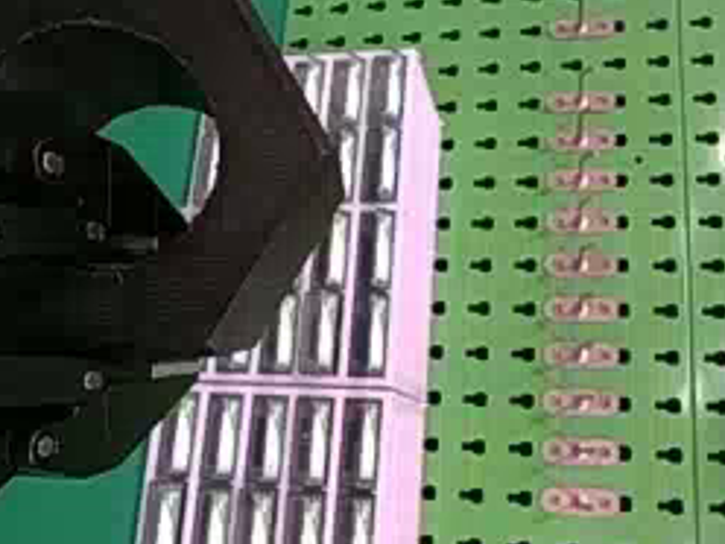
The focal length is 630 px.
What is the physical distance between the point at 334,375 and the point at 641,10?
1.858ft

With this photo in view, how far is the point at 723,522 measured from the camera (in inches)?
21.78

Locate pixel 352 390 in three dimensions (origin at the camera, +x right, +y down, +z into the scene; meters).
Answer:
(-0.007, 0.101, 0.540)

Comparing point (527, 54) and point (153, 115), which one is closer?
point (153, 115)

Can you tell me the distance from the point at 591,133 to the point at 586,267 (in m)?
0.16

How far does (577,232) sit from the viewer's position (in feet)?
2.22

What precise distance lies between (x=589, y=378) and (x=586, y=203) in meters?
0.20

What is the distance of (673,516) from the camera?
56.8 centimetres

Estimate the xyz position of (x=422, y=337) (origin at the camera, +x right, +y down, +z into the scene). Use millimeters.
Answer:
(64, 69, 659)

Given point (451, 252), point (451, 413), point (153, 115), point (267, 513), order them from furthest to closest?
point (451, 252)
point (451, 413)
point (153, 115)
point (267, 513)

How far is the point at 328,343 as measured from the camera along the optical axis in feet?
1.81

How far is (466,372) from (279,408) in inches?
8.53

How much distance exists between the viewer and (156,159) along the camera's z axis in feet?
2.00

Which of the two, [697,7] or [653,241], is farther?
[697,7]

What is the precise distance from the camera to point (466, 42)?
784 mm

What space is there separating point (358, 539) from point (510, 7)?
2.095 feet

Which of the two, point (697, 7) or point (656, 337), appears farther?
point (697, 7)

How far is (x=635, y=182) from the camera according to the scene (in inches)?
26.48

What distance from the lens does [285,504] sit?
0.53 m

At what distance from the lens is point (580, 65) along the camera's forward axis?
744 millimetres

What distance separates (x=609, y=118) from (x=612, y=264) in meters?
0.18

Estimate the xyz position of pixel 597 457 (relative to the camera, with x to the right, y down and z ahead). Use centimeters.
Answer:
(23.8, 18.9, 60.5)

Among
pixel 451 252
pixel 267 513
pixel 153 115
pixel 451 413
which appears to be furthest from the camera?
pixel 451 252
